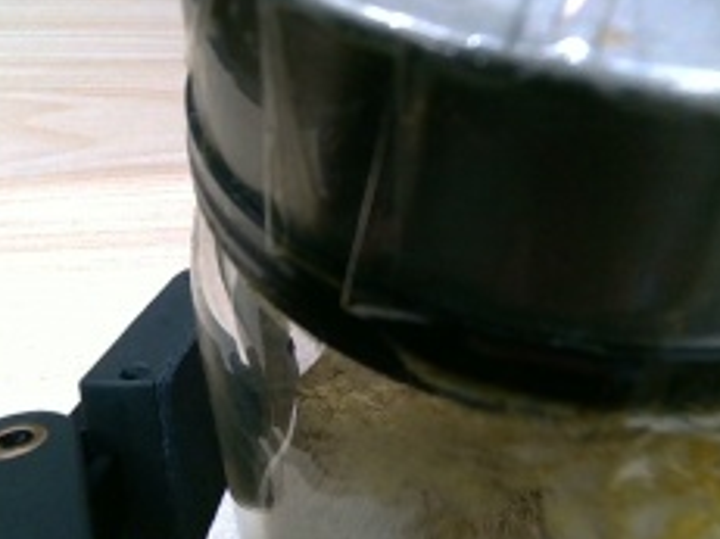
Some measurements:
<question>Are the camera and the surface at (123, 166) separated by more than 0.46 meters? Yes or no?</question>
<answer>no</answer>
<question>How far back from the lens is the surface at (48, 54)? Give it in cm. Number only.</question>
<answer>24.7</answer>
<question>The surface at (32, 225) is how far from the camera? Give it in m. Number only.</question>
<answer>0.178</answer>
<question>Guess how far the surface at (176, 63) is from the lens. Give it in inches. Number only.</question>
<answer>9.6</answer>
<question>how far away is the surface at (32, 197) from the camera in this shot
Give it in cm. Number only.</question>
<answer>18.7</answer>
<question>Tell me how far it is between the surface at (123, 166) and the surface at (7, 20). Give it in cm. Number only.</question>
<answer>11.6</answer>
